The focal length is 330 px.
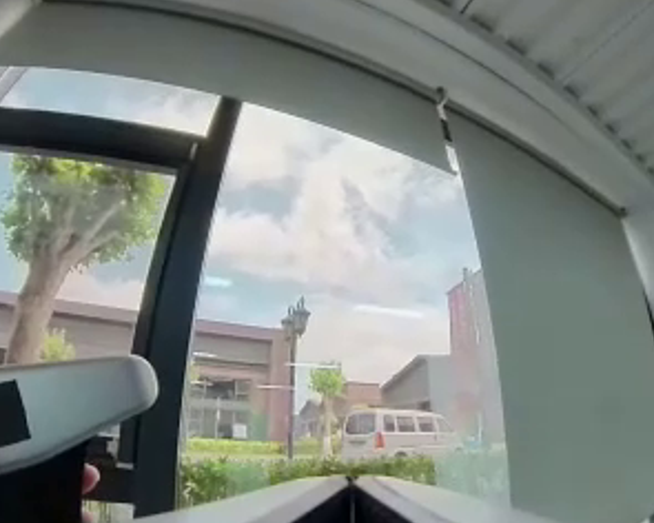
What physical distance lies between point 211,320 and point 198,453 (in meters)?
0.28

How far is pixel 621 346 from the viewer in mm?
1211

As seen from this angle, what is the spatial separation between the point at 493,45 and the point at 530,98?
341 mm

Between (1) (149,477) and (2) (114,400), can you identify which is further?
(1) (149,477)

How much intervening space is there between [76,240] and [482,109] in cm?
167.2

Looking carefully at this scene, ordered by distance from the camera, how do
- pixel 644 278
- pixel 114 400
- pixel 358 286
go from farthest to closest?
1. pixel 644 278
2. pixel 358 286
3. pixel 114 400

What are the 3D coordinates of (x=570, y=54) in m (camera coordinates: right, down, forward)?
(1.238, -1.147, 1.413)

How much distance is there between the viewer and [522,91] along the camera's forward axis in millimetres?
1467

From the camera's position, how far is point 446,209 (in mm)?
1110

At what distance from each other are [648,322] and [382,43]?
2.07 m

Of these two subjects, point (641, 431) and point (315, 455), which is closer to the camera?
point (315, 455)

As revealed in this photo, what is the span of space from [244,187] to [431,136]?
80.4 cm

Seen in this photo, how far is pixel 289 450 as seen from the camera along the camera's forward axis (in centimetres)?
62.0

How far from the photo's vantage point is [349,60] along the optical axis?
1.31 meters

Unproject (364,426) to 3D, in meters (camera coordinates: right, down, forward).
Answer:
(0.083, 0.372, 0.692)

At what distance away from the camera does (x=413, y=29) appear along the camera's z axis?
4.201ft

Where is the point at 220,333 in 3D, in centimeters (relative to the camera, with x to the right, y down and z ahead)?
(-22.8, 14.9, 68.7)

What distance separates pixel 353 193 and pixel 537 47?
4.648 ft

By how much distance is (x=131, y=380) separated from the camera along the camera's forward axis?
0.12 meters

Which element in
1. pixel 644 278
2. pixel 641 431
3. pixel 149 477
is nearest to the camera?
pixel 149 477

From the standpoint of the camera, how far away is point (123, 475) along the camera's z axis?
49.1cm

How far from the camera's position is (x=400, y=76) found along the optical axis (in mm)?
1364

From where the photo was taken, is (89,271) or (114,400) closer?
(114,400)
